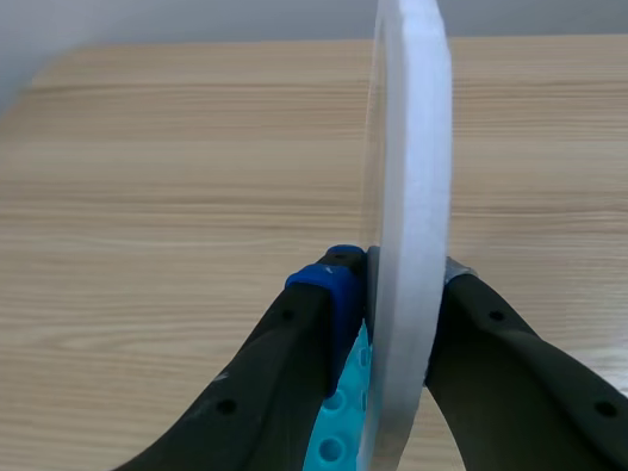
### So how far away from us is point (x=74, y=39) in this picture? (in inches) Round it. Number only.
19

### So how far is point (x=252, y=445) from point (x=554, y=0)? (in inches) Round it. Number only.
19

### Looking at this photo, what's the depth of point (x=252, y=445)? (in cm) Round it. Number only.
6

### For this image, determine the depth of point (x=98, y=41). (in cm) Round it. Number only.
47

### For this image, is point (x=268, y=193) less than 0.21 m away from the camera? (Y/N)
N

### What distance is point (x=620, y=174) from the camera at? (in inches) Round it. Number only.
11

